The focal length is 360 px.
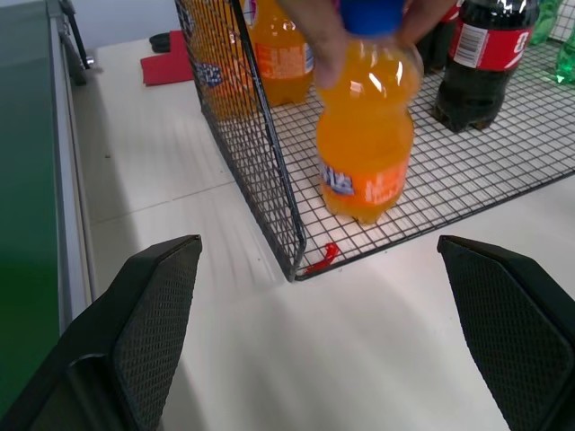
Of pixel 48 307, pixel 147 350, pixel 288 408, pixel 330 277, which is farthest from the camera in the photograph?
pixel 330 277

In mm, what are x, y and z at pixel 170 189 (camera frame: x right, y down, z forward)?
(-104, -24, 315)

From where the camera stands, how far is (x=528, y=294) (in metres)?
0.067

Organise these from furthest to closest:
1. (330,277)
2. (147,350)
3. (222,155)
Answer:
1. (222,155)
2. (330,277)
3. (147,350)

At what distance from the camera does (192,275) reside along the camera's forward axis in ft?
0.310

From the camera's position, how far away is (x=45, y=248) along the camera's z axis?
17.7cm

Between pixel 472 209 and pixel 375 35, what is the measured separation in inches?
6.66

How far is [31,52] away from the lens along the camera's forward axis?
36.6 centimetres

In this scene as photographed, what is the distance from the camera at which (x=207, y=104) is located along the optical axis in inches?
14.84

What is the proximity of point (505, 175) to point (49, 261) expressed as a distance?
1.114ft

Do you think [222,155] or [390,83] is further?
[222,155]

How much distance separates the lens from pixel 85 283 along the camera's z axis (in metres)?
0.166

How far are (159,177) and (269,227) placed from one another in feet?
0.436

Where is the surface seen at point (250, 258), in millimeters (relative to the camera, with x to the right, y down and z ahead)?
(-27, 30, 257)

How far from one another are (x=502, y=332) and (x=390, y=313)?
0.155m

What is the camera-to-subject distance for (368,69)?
186 millimetres

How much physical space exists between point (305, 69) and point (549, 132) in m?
0.251

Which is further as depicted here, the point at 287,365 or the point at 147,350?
the point at 287,365

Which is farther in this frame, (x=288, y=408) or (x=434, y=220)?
(x=434, y=220)

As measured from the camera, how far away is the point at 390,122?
20.6 cm

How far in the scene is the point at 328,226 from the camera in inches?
10.81

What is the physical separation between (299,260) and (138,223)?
156 millimetres

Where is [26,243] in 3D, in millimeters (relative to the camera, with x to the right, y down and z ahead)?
(-133, 14, 179)
